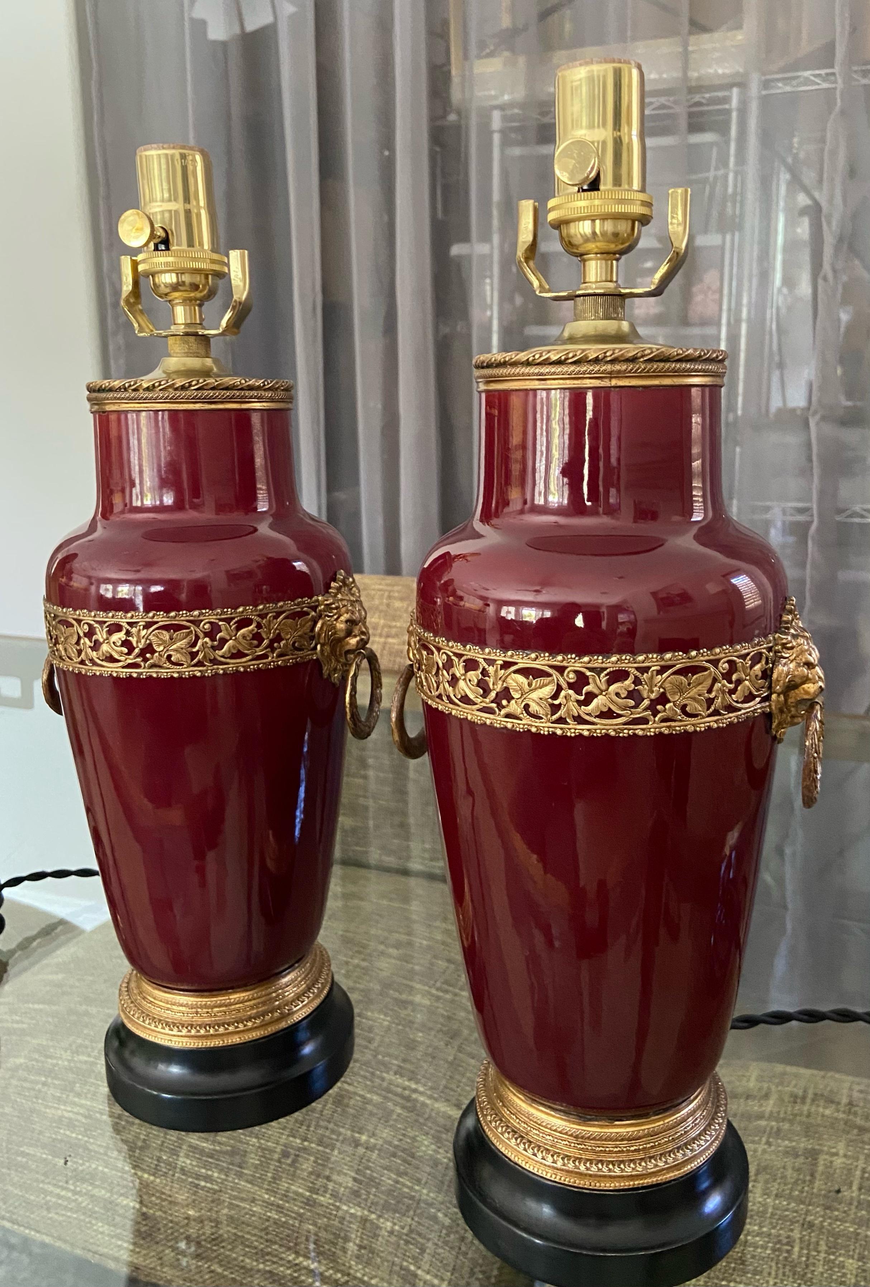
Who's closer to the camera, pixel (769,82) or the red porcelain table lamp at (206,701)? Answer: The red porcelain table lamp at (206,701)
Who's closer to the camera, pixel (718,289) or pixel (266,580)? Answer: Pixel (266,580)
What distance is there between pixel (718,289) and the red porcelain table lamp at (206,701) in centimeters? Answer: Approximately 40.2 cm
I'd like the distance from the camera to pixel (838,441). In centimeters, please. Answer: Approximately 83.0 cm
